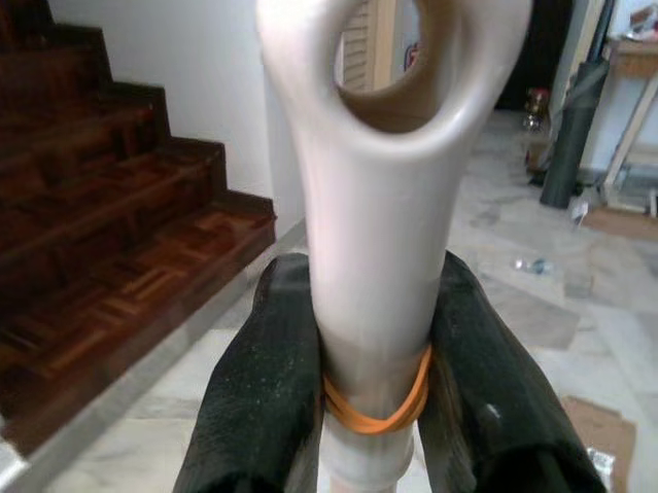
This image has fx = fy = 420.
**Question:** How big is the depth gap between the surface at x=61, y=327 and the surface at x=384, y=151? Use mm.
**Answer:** 854

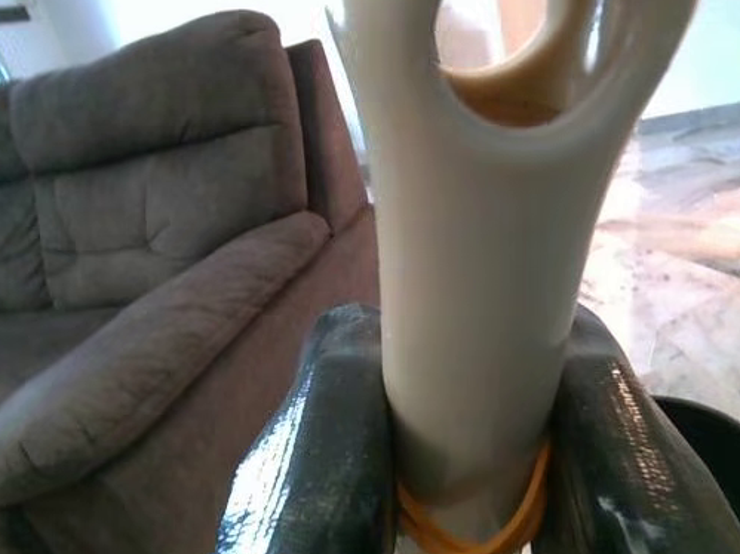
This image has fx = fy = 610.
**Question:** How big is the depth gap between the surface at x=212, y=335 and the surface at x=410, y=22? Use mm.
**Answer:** 816

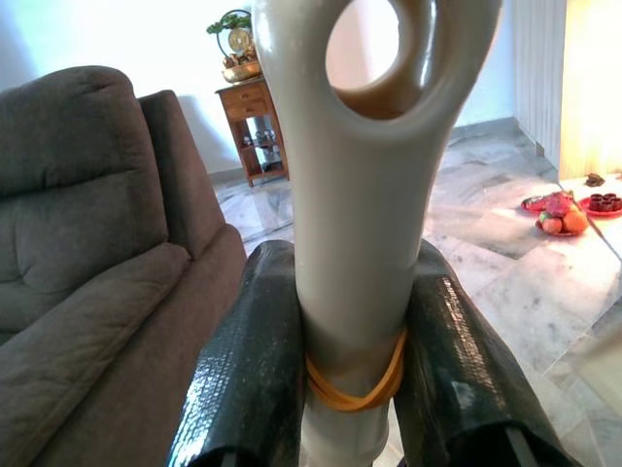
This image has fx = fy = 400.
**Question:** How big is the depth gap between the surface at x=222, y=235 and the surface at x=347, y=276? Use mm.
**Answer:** 979

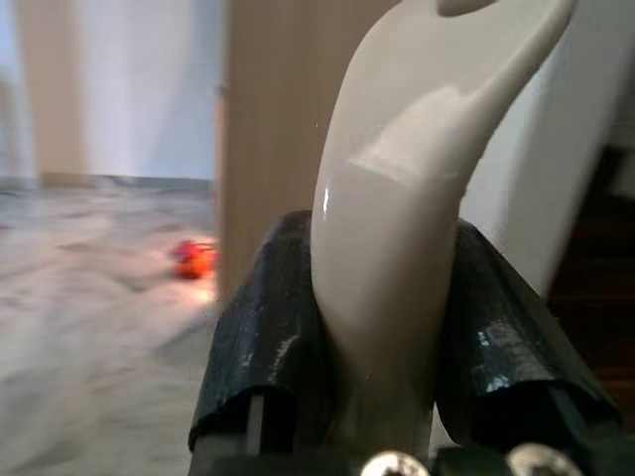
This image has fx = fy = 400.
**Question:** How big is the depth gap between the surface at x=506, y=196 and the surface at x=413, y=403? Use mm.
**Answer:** 644

